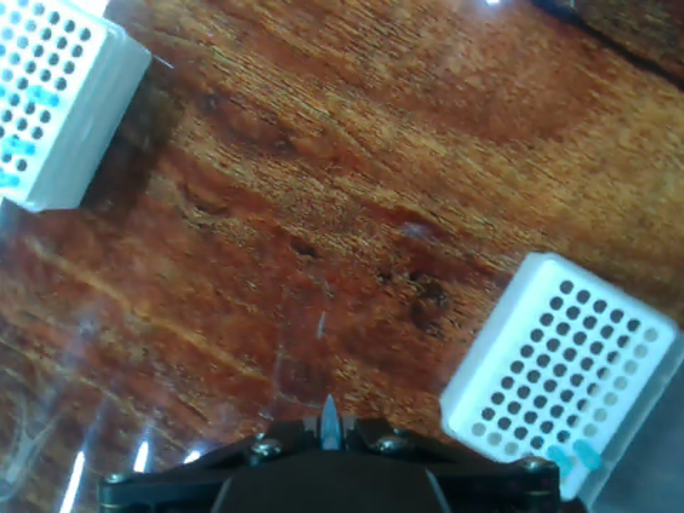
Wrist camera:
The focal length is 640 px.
What is the distance between the camera and the surface at (589, 137)? Give it in millimetres. Leave out the unit. 410
Checking: how far is the surface at (241, 101) from my camera right now? Give it in millimetres. Leave out the unit. 425
What's the distance between the surface at (164, 439) and the surface at (610, 83)? Give it in millimetres. Leave out the unit. 376
Estimate the real-world distance between the surface at (436, 181) and the surface at (589, 137). Give it in millimetres. Leave out the unit. 99
